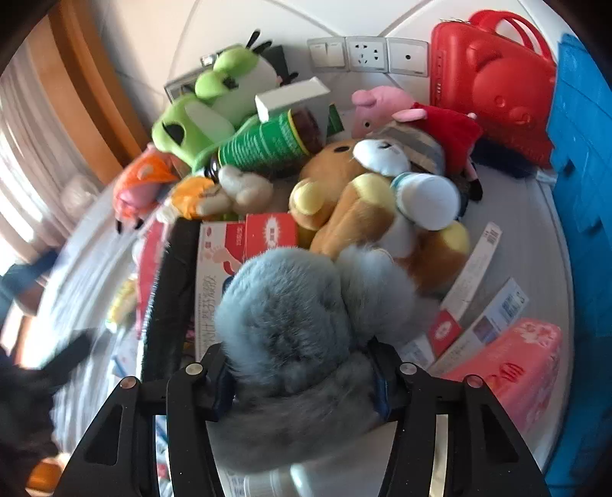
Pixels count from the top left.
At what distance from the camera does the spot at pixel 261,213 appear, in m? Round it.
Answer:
0.19 meters
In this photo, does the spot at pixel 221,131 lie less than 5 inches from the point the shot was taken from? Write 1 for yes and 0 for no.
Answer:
0
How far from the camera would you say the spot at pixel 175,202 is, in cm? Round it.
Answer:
19 centimeters
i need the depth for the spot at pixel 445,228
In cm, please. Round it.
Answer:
12 centimeters
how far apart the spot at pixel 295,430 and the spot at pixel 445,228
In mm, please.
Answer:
133 millimeters
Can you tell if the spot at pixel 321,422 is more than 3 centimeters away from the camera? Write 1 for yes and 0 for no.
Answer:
1
